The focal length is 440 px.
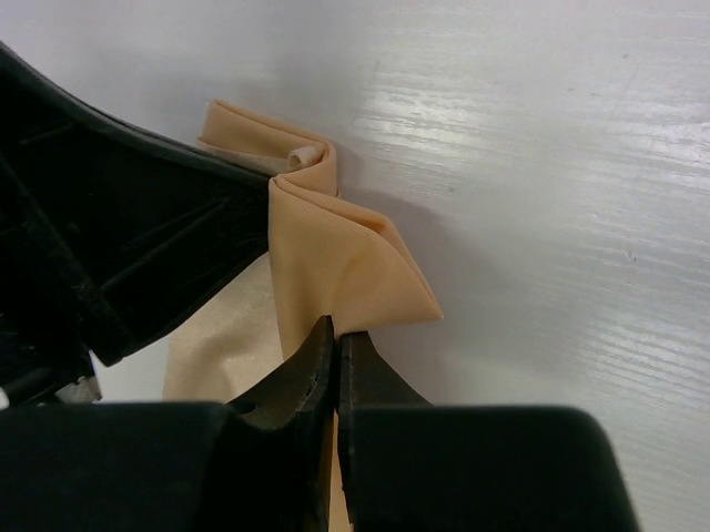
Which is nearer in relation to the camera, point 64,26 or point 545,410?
point 545,410

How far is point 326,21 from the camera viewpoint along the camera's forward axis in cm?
15.7

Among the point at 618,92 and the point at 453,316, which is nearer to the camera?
the point at 618,92

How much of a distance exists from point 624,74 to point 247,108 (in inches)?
5.25

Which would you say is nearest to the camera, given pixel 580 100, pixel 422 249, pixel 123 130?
pixel 123 130

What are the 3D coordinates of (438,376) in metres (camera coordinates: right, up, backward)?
(0.033, -0.043, -0.176)

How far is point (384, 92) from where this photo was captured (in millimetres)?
156

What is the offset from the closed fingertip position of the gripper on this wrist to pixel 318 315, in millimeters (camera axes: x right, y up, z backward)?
(-7, 4, 5)

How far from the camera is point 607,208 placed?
13.9cm

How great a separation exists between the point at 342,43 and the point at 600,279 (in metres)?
0.122

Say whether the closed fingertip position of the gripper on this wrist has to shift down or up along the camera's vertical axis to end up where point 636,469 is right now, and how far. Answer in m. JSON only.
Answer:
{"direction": "down", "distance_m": 0.053}

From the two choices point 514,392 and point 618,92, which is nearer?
point 618,92

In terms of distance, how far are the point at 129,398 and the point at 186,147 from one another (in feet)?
0.609

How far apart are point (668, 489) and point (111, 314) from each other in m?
0.192

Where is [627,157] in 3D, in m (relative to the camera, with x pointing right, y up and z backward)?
(0.083, 0.034, -0.134)

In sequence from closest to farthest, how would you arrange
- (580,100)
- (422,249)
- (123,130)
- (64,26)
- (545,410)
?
(545,410) < (123,130) < (580,100) < (422,249) < (64,26)

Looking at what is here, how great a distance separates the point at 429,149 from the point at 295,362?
0.093 m

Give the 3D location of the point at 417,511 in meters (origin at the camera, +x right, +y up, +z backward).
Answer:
(0.004, -0.016, -0.029)

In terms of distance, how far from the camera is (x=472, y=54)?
0.143m

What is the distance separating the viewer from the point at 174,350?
21.2cm

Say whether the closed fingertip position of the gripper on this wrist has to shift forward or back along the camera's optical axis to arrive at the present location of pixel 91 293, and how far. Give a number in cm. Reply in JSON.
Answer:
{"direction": "back", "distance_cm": 3.8}

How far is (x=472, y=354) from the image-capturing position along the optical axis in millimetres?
168

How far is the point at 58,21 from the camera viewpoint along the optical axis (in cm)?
20.3

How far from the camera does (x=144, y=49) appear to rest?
0.620ft

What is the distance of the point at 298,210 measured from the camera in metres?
0.140

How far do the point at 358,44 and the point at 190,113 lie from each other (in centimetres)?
8.1

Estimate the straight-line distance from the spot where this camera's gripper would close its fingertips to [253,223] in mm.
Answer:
46
